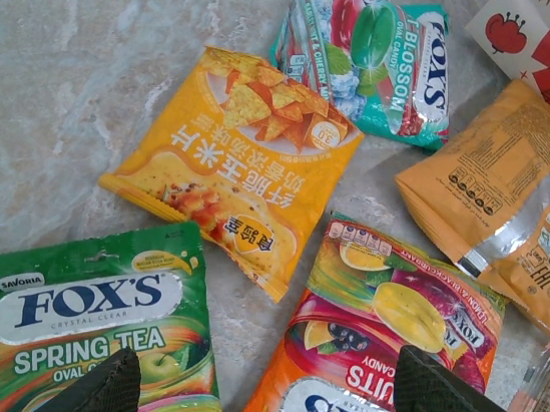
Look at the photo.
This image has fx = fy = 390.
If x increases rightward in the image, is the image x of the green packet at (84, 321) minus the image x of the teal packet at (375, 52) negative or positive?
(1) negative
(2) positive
(1)
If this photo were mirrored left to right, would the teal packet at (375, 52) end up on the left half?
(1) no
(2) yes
(2)
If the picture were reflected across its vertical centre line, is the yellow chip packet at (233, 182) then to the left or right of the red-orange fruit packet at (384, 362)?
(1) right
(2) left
(1)
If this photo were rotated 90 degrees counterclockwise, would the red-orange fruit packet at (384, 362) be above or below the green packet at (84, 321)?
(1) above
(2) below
(1)
